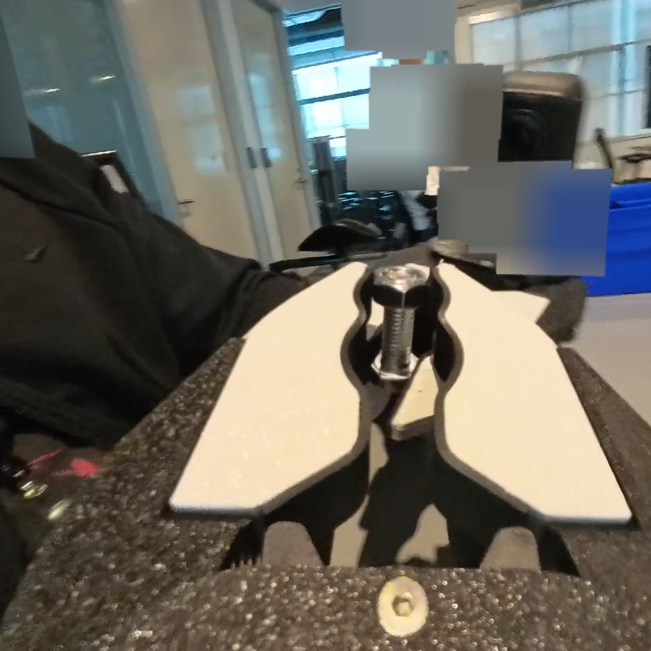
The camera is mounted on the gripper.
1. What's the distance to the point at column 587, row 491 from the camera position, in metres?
0.060 m
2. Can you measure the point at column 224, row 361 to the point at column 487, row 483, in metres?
0.054 m
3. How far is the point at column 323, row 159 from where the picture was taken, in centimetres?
195.1 cm
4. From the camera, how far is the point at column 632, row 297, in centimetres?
44.4 cm
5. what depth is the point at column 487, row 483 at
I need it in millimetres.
64 mm
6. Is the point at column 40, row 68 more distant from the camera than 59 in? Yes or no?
yes
